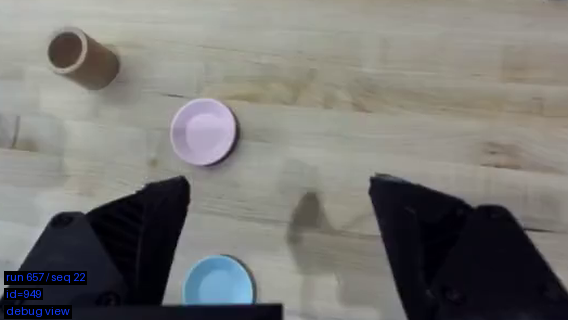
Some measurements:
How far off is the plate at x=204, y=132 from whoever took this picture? The picture puts the plate at x=204, y=132 at a depth of 46.3 cm.
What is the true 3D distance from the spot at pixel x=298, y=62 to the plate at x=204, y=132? The 3D distance between the spot at pixel x=298, y=62 and the plate at x=204, y=132 comes to 13.7 cm.
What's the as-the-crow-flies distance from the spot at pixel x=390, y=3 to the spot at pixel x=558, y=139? The direct distance between the spot at pixel x=390, y=3 and the spot at pixel x=558, y=139 works out to 22.7 cm.
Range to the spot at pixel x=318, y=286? The distance from the camera to the spot at pixel x=318, y=286 is 42.3 cm.
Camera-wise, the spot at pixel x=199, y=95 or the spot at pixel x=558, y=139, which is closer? Of the spot at pixel x=199, y=95 and the spot at pixel x=558, y=139, the shallower in depth is the spot at pixel x=558, y=139.
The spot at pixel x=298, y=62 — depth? The range from the camera to the spot at pixel x=298, y=62 is 46.2 cm.
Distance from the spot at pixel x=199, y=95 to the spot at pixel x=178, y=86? The spot at pixel x=178, y=86 and the spot at pixel x=199, y=95 sit about 3.2 cm from each other.
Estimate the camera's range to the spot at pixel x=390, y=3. The spot at pixel x=390, y=3 sits 45.4 cm from the camera.
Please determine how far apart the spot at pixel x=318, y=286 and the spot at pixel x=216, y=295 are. The 3D distance between the spot at pixel x=318, y=286 and the spot at pixel x=216, y=295 comes to 11.1 cm.
